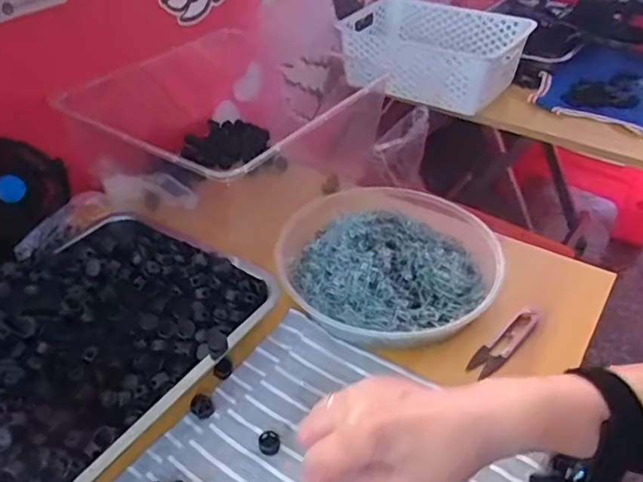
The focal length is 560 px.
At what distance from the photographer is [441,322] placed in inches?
20.48

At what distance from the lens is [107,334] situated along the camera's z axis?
0.477 m

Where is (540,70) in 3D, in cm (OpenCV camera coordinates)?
(40.3, -31.4, 104.4)

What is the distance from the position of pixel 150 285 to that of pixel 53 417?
5.41 inches

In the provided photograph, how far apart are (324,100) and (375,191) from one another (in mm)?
475

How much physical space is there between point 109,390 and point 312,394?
17.0cm

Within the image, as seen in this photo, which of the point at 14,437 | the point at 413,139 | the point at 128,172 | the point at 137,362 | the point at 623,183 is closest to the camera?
the point at 14,437

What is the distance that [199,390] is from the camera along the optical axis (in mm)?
483

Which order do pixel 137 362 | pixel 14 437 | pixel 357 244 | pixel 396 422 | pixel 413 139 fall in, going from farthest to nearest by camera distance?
pixel 413 139
pixel 357 244
pixel 137 362
pixel 14 437
pixel 396 422

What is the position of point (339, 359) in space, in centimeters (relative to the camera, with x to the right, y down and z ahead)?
(1.7, 10.8, 51.0)

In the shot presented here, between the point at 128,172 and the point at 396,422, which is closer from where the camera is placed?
the point at 396,422

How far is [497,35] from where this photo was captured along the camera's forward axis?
103.2 centimetres

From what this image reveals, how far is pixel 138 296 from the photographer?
0.500 meters

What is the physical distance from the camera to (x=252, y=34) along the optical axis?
0.870 metres

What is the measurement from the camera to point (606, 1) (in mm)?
1113

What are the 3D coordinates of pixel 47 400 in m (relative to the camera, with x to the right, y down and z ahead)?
(-0.215, 0.125, 0.427)

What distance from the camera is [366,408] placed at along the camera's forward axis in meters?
0.338

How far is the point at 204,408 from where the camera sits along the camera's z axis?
0.459 meters

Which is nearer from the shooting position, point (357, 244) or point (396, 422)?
point (396, 422)

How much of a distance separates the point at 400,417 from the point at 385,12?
0.946 meters

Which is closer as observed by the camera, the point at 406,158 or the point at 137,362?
the point at 137,362

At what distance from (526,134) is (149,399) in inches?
29.64

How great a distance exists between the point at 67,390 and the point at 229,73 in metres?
0.566
